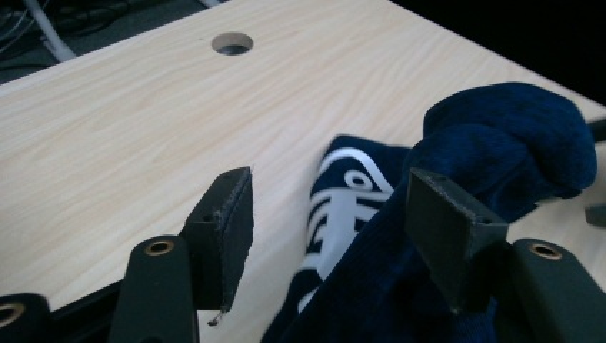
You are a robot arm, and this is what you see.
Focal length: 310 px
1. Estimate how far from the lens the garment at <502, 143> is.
around 14.0 cm
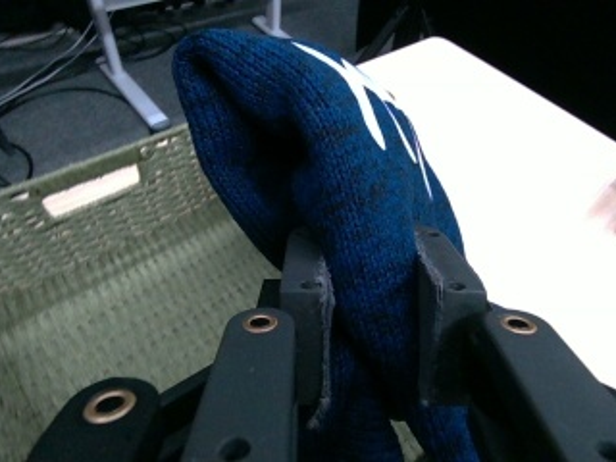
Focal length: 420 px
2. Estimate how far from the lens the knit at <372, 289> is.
around 8.7 cm
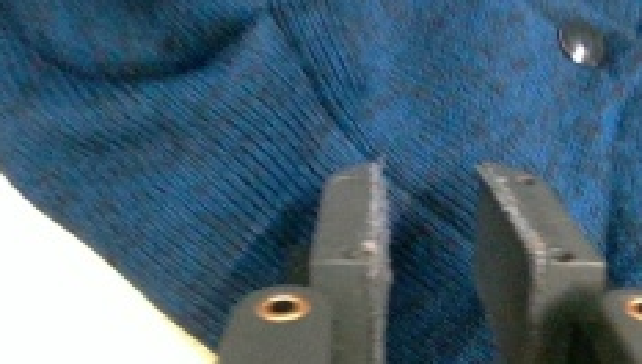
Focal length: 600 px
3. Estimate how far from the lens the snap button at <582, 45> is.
around 13.0 cm
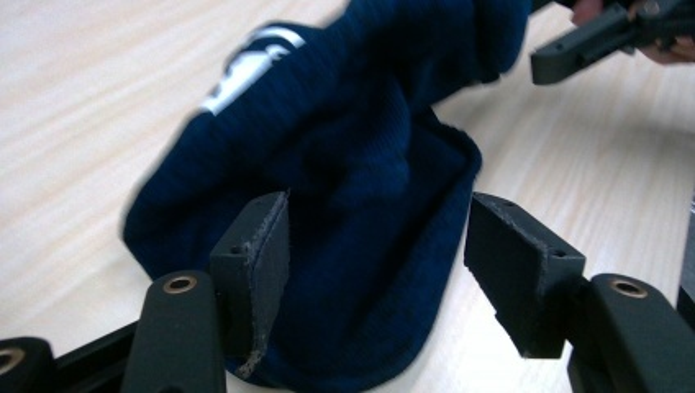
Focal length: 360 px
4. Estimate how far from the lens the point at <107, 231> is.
around 19.1 cm
